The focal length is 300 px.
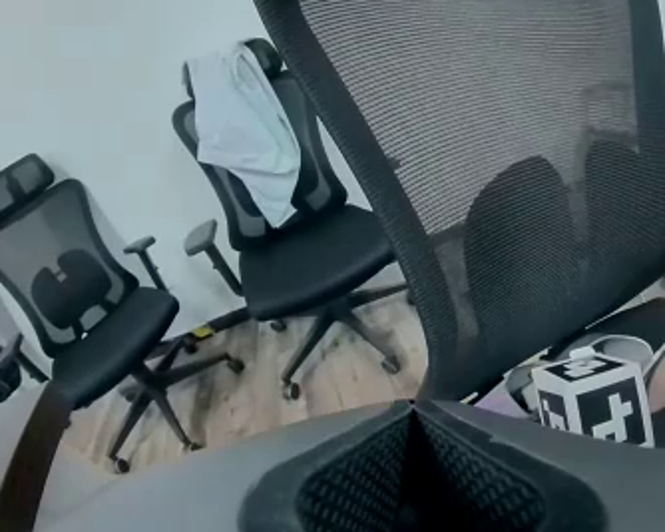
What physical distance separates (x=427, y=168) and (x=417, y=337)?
88.7cm

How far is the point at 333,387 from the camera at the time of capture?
101.3 centimetres

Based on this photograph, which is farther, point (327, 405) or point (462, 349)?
point (327, 405)

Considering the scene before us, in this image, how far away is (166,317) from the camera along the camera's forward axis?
0.985m

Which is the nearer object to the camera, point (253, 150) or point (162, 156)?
point (253, 150)

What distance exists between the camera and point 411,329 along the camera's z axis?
3.527ft

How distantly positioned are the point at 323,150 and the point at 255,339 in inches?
34.56

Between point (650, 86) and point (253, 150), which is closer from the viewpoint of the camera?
point (650, 86)

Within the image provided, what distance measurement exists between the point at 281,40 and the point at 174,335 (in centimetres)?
161.1

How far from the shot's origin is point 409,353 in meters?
0.995

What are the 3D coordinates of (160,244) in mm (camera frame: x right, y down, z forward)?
(-757, -89, 1295)

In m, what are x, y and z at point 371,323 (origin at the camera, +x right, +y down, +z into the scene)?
(0.148, 0.230, 1.178)

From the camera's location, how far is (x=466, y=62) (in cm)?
22.6

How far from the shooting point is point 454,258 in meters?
0.263

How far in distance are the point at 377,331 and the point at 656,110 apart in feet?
3.454

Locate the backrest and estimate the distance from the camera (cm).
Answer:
(510, 158), 24.6 cm

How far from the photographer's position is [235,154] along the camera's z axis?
99.4 cm

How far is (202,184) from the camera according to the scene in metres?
1.209
